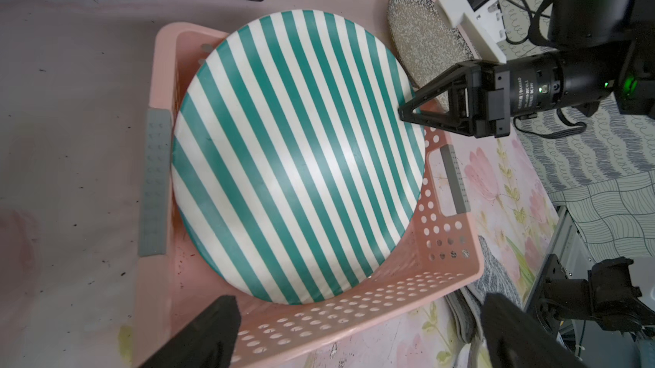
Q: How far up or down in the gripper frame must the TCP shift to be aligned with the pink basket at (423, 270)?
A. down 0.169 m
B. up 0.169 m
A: A. down 0.169 m
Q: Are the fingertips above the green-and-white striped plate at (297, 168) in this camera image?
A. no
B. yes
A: A. no
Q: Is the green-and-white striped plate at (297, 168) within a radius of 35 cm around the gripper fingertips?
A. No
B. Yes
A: B. Yes
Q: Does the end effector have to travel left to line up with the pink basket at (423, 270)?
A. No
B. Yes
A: A. No
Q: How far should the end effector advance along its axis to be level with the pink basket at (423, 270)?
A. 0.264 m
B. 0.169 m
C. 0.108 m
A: B. 0.169 m
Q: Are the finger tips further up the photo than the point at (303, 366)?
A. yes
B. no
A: A. yes
